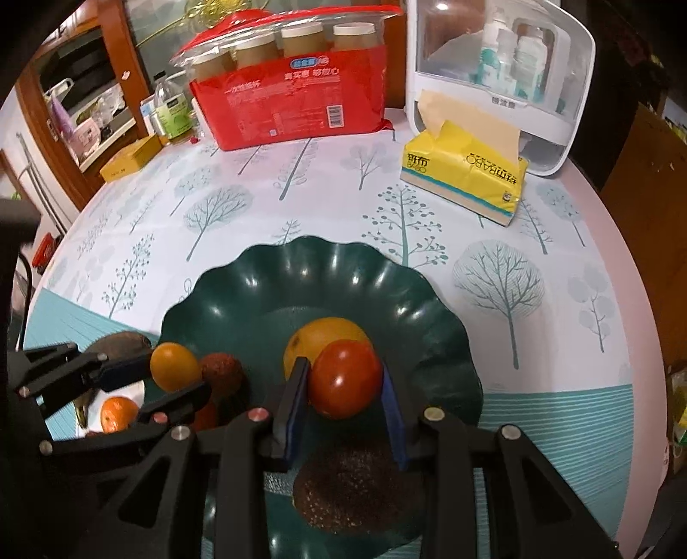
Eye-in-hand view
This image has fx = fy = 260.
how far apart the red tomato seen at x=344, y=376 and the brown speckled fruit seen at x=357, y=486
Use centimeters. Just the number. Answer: 5.3
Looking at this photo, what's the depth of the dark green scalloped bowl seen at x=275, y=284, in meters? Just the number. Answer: 0.208
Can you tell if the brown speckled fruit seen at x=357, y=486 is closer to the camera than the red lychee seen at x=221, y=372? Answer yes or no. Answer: Yes.
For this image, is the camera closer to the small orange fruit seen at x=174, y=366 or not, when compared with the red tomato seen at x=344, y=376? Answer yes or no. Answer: No.
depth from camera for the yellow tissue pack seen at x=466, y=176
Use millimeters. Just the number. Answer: 226
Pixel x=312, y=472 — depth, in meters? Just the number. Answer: 0.105
